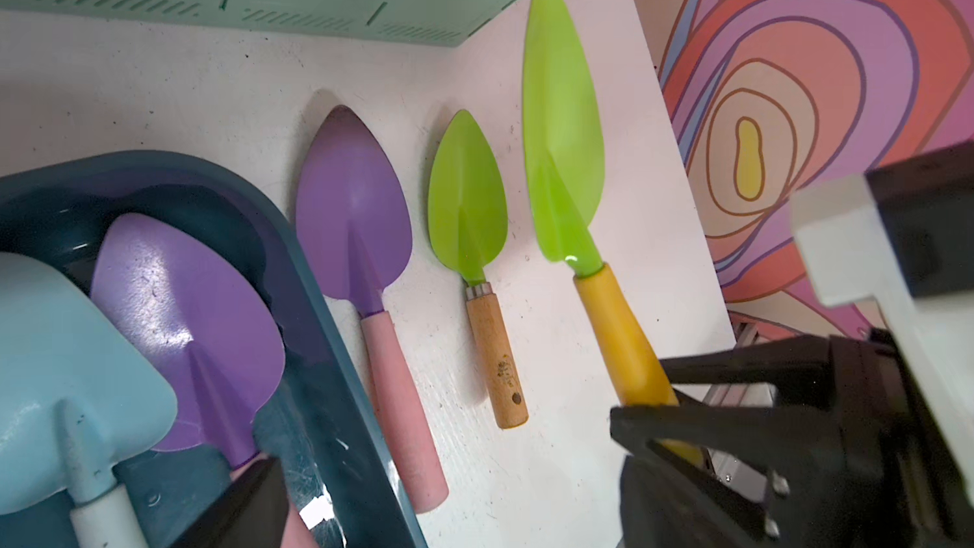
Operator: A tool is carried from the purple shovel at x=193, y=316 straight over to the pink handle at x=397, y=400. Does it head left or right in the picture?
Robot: right
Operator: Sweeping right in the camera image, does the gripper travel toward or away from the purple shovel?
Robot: away from
